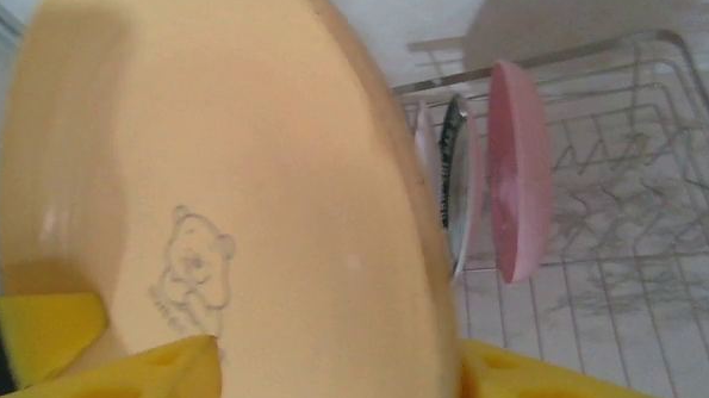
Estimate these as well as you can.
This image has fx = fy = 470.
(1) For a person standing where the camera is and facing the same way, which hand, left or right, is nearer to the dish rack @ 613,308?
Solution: Right
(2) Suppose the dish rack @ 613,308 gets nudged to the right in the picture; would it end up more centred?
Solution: No
